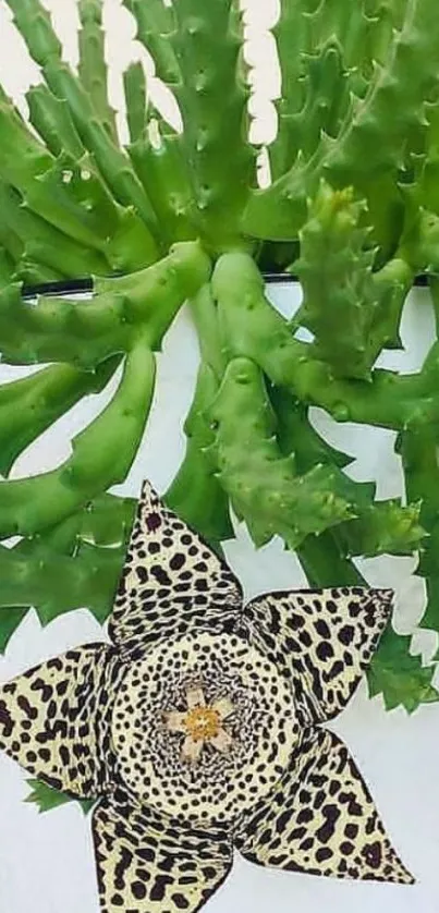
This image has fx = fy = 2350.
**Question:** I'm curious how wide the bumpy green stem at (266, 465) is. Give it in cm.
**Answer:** 1.3 centimeters

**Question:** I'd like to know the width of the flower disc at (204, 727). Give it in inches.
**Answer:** 1.2 inches

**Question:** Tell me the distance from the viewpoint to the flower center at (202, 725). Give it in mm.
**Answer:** 402 millimeters

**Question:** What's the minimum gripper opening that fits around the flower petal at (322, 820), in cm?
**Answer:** 2.2 centimeters

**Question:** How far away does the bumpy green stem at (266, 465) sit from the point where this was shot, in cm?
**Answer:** 39.7 centimeters

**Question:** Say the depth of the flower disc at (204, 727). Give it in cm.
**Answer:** 40.2 centimeters

